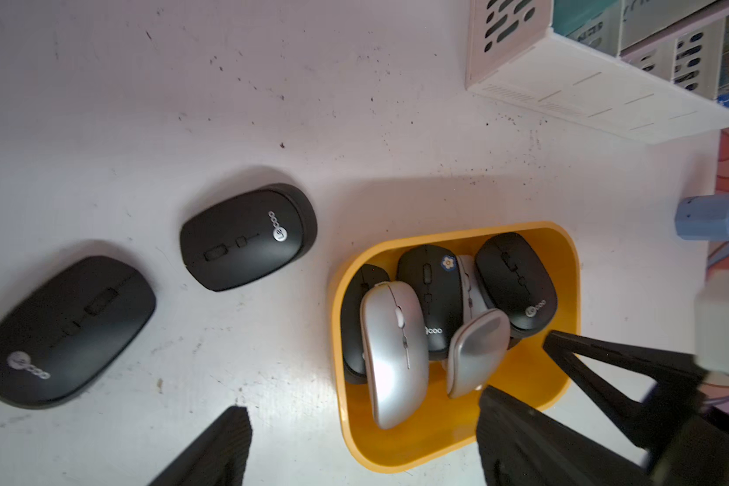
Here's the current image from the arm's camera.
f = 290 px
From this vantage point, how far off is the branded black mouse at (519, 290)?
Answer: 26 centimetres.
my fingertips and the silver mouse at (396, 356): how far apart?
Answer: 13 centimetres.
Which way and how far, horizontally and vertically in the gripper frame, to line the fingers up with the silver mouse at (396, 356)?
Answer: Right by 3 centimetres; down by 7 centimetres.
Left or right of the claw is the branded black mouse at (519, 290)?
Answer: Right.
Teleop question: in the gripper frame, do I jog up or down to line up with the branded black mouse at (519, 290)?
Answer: Down.
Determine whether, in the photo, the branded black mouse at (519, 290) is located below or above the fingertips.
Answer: Above.
